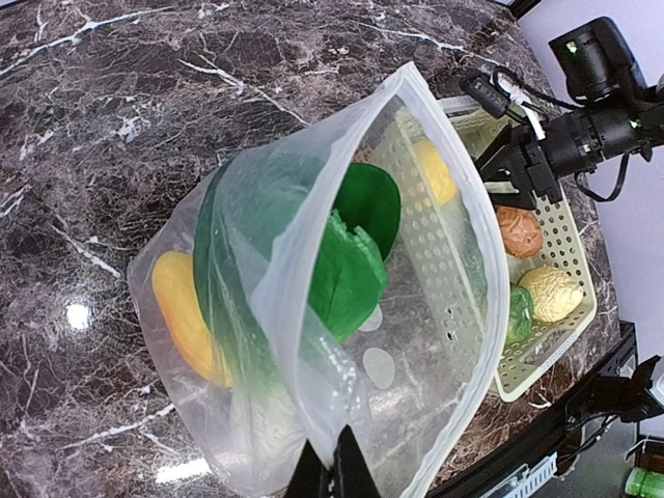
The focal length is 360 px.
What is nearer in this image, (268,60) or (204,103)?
(204,103)

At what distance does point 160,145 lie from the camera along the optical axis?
0.304 meters

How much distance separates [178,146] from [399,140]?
205 millimetres

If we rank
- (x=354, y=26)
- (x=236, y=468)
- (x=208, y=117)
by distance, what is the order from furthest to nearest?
(x=354, y=26)
(x=208, y=117)
(x=236, y=468)

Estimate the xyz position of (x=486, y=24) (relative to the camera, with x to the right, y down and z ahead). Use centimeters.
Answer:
(29.6, -41.0, 51.0)

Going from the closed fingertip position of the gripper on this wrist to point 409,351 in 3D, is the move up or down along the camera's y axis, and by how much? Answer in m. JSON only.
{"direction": "down", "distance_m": 0.049}

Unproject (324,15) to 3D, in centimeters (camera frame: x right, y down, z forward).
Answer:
(0.1, -30.3, 39.0)

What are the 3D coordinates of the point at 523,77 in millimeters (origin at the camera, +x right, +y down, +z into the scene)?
(356, -307, 512)

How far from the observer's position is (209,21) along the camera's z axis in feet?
1.111

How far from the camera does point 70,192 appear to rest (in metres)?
0.269

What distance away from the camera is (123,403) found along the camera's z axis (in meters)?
0.258

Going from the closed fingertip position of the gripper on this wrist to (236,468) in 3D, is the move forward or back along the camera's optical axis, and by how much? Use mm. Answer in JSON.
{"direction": "forward", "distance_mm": 177}

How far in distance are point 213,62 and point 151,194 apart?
159mm

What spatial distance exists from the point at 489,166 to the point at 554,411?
0.382 metres

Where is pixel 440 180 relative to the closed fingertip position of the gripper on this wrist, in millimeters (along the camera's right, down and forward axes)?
(99, -115, 200)

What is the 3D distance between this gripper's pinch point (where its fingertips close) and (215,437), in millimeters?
228

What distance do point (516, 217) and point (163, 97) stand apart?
1.322ft

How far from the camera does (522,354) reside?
0.342 metres

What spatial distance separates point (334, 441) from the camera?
7.8 centimetres

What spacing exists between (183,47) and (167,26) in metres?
0.040

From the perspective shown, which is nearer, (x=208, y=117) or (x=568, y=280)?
(x=208, y=117)

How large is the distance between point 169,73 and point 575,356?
0.669 meters

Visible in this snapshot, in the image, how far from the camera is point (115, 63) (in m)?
0.298

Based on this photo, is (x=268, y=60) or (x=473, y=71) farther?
(x=268, y=60)

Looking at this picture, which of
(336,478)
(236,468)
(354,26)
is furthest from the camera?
(354,26)

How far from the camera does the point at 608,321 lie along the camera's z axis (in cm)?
49.2

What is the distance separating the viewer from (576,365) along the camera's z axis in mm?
443
